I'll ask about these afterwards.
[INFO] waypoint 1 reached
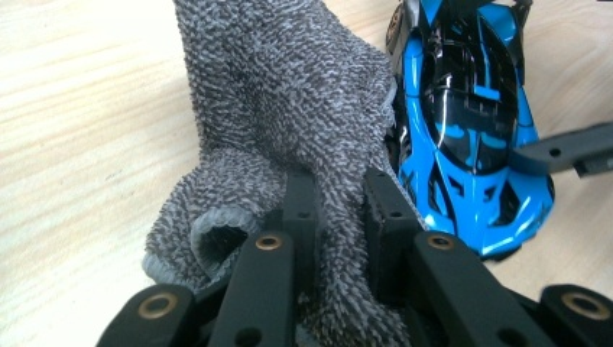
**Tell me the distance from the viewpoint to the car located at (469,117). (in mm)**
127 mm

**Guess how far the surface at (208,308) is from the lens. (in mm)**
62 mm

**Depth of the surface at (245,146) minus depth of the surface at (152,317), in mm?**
48 mm

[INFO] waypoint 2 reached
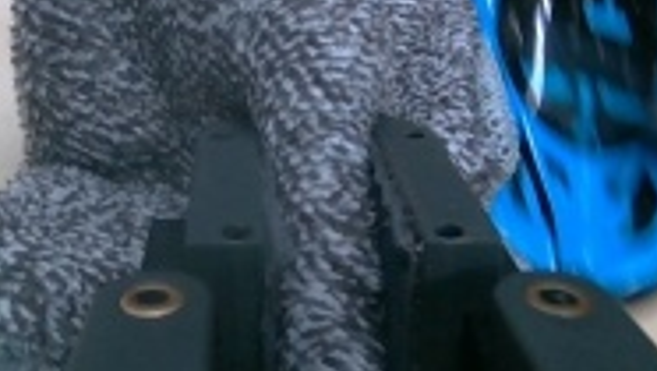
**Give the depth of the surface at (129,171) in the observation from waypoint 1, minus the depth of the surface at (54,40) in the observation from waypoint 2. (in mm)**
35 mm

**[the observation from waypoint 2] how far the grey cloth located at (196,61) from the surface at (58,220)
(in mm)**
25 mm

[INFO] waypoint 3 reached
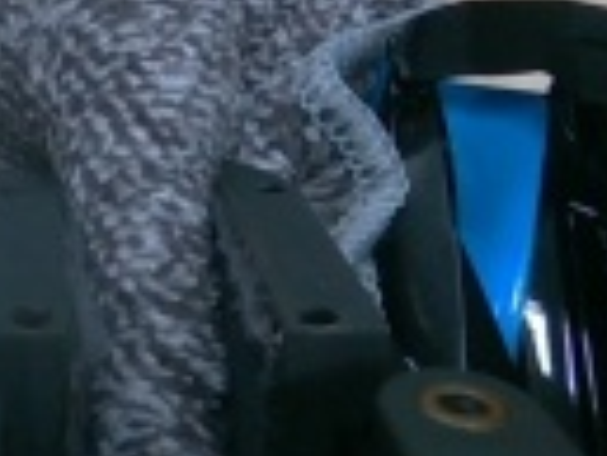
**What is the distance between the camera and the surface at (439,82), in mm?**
111 mm

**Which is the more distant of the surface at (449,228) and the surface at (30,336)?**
the surface at (449,228)

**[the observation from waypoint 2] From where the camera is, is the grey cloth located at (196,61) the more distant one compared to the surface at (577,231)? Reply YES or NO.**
NO

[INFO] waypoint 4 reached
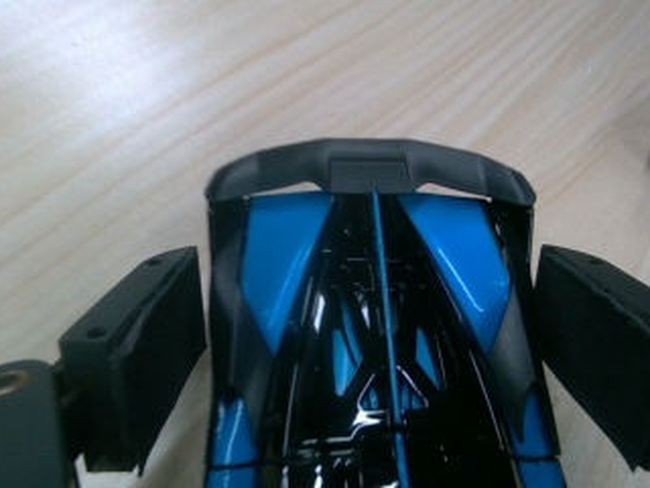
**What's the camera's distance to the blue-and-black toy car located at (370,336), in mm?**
76 mm

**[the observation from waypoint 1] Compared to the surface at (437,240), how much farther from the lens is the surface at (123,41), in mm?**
84 mm

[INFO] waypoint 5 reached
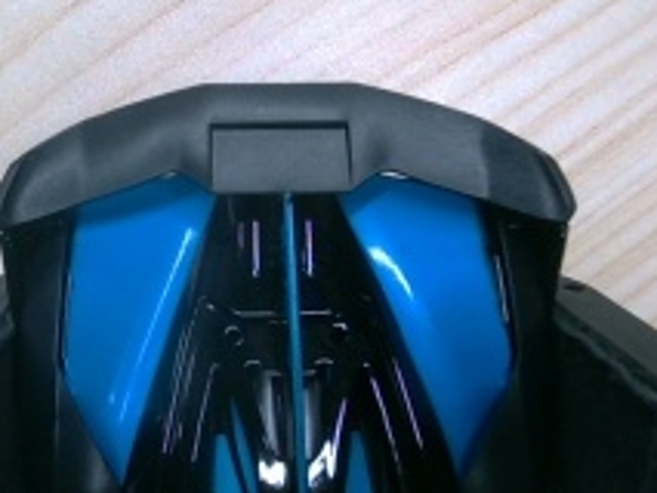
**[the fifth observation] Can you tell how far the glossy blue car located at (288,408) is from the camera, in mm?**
73 mm

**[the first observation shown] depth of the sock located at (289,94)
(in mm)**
90 mm

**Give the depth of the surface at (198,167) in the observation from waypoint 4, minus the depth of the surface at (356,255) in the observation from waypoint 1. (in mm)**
57 mm

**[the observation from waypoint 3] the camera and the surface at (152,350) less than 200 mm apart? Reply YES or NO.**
YES

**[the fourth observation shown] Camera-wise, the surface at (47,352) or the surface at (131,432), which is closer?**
the surface at (131,432)

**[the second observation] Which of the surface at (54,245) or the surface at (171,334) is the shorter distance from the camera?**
the surface at (171,334)

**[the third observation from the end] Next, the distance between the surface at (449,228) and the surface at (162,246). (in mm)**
39 mm

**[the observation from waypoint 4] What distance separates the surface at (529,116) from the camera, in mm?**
154 mm

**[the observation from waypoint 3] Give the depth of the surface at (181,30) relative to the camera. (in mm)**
87 mm

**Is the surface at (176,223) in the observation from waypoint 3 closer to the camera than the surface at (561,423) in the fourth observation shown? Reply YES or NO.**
YES

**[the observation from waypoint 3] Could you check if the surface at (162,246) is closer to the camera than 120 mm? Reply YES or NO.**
YES

